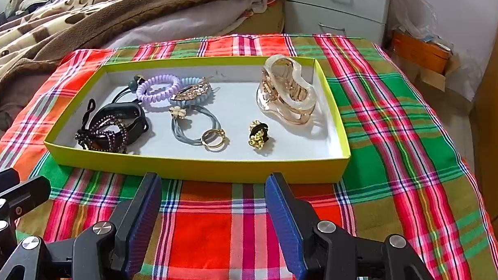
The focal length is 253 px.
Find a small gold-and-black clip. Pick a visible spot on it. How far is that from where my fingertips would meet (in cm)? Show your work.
Where the fingertips would meet: pixel (213, 185), depth ≈ 12.9 cm
Small gold-and-black clip: pixel (258, 134), depth ≈ 21.5 cm
Forward = object depth - fingertip depth = 21.5 - 12.9 = 8.6 cm
Right of the fingertips ≈ 3.9 cm
Down from the fingertips ≈ -2.0 cm
Distance = √(forward² + right² + down²) = √(8.6² + 3.9² + (-2.0)²) = 9.7 cm
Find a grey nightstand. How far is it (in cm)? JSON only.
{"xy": [338, 3], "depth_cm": 72.2}
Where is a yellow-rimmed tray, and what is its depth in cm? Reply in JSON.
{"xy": [197, 166], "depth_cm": 18.6}
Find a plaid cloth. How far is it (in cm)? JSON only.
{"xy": [397, 135], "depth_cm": 20.9}
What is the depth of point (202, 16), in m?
0.645
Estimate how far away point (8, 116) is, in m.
0.419
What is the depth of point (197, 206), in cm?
18.7
